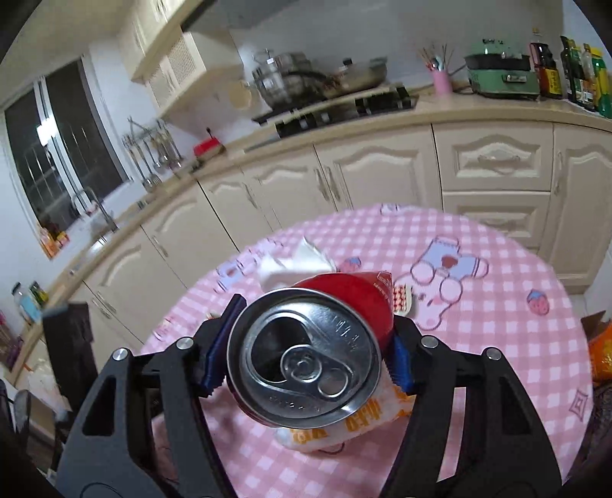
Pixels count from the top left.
### Estimate depth: the point at column 471, row 374. Tell me briefly.
Roughly 56 mm.

### Tell me how far into the scene the point at column 331, row 198 sits, measured from the camera. Tell me briefly.
Approximately 889 mm.

### I want to know how far the point at column 402, row 144 is from the camera. Tell me briefly.
628 mm or so.

### How much depth separates the point at column 301, row 113 from the point at column 334, row 64? Tell me briefly.
152 mm.

### What distance separates the point at column 288, row 56 from the camera? Tell me briefly.
841 mm, roughly.

### For this image, determine the depth of the point at column 199, row 186. Tell me briefly.
Roughly 1263 mm.

### how far apart the point at column 301, row 113 and the point at column 471, row 374
Tell me briefly.
Around 955 mm, point to point.

### how far between the point at column 334, row 64 and the point at column 331, row 198
Tell me briefly.
Somewhere around 767 mm.

